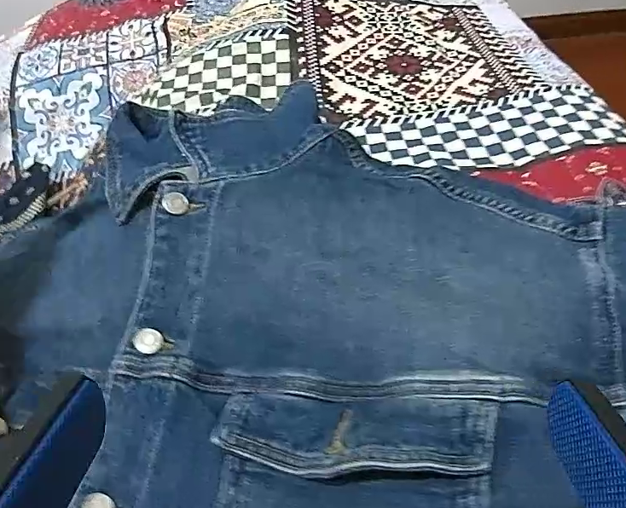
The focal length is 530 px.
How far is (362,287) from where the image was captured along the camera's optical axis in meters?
0.286

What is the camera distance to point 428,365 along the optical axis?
9.78 inches

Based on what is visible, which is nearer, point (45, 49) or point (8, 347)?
point (8, 347)

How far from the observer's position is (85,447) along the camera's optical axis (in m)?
0.097

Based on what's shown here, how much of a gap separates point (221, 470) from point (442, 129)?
314 mm

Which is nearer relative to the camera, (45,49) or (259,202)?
(259,202)

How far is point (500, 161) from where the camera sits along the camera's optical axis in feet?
1.215

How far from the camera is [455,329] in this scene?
0.256 m

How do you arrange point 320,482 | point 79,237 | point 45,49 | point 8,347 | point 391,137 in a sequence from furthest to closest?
point 45,49, point 391,137, point 79,237, point 8,347, point 320,482

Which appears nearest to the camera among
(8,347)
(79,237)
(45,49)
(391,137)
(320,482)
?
(320,482)

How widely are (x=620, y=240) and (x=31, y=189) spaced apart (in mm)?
563

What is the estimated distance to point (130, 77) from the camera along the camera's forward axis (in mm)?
591

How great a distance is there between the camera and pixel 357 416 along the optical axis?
240 millimetres

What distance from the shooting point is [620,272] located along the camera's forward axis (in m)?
0.245

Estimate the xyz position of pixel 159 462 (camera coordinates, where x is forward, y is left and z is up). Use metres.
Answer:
(0.242, 0.077, -0.105)

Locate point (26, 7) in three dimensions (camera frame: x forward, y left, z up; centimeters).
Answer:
(131.4, 88.7, 74.8)

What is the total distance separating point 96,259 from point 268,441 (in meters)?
0.184

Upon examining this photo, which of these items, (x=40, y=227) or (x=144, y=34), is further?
(x=144, y=34)

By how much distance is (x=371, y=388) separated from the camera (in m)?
0.249

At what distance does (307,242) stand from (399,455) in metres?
0.142

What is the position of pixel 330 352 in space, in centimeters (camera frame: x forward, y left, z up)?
(26.8, -0.9, -5.1)

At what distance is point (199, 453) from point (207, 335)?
0.071 meters

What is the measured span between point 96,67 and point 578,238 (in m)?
0.574
